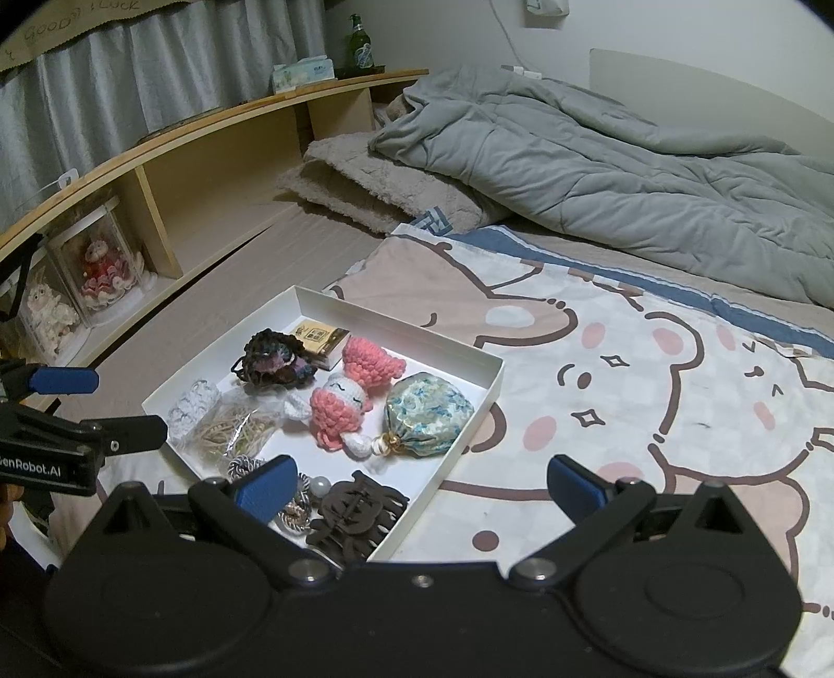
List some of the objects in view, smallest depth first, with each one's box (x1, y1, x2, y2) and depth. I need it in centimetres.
- pink crochet doll: [285, 337, 406, 451], 35.3 cm
- clear plastic bag: [185, 386, 284, 475], 35.9 cm
- blue floral pouch: [383, 372, 474, 456], 36.1 cm
- white shallow box: [143, 287, 504, 560], 41.7 cm
- small yellow box: [292, 319, 350, 371], 45.2 cm
- gray comforter: [370, 67, 834, 308], 56.0 cm
- beige fleece cushion: [278, 133, 511, 233], 78.6 cm
- green glass bottle: [349, 14, 374, 69], 99.3 cm

